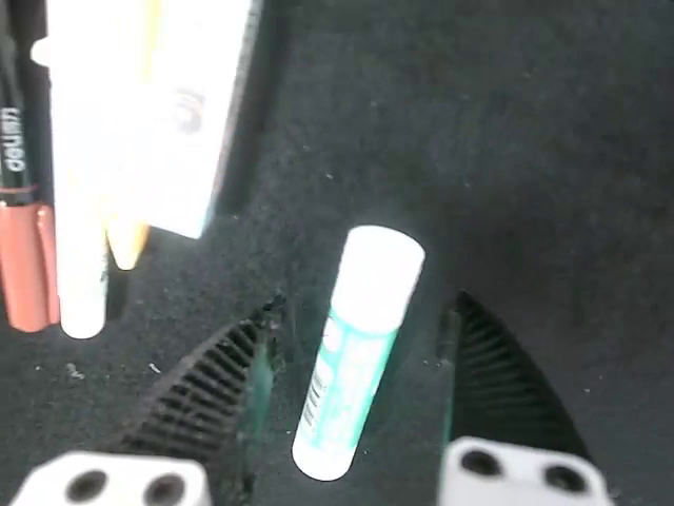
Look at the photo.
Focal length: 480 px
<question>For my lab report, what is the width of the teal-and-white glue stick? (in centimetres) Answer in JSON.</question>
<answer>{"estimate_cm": 1.9}</answer>
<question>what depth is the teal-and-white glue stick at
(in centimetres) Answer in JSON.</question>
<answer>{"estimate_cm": 12.1}</answer>
